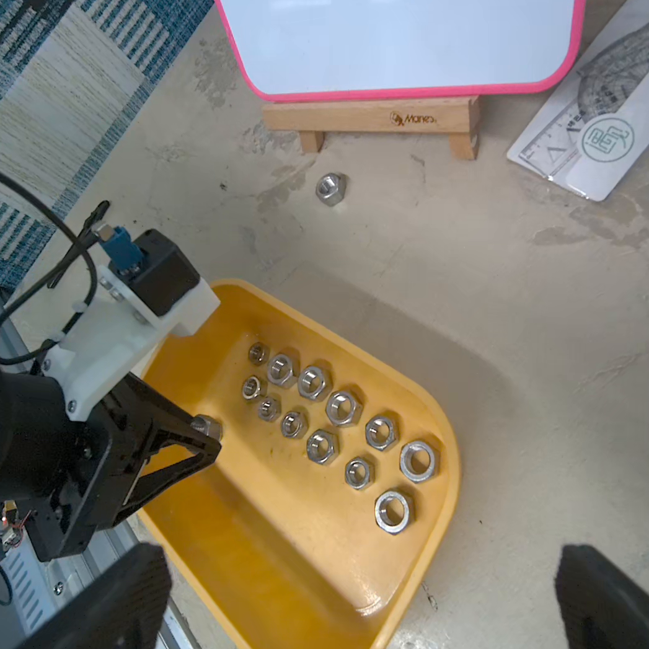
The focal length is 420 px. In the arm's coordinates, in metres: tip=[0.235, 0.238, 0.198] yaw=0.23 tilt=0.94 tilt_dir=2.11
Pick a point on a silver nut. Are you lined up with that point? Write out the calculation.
Silver nut: pixel (391, 509)
Spot straight below the gripper: (481, 548)
Error right in the image ≈ -0.058 m
Error up in the image ≈ 0.022 m
Image right, in the arm's axes = (cos(yaw), sin(yaw)) = (cos(0.23), sin(0.23)) = (0.974, 0.228)
Image up, in the arm's axes = (-sin(yaw), cos(yaw)) = (-0.228, 0.974)
Move = error right × image right + error up × image up = -0.058 × (0.974, 0.228) + 0.022 × (-0.228, 0.974) = (-0.062, 0.008) m
Target = tip + move = (0.235, 0.238) + (-0.062, 0.008) = (0.173, 0.246) m
Distance to move = √((-0.062)² + 0.008²) = 0.063 m
Lined up (within 0.02 m)? 0.063 ≥ 0.02, so no
